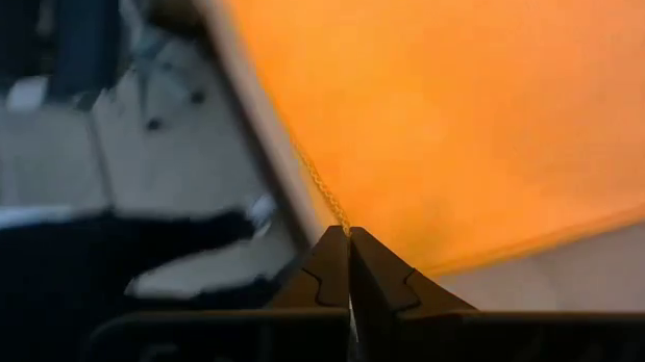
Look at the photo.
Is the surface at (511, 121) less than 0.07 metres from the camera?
no
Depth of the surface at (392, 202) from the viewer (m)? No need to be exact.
roughly 0.20 metres
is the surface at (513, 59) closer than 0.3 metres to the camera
yes
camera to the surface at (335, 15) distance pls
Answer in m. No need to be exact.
roughly 0.22 metres
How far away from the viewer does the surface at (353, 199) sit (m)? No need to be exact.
roughly 0.21 metres
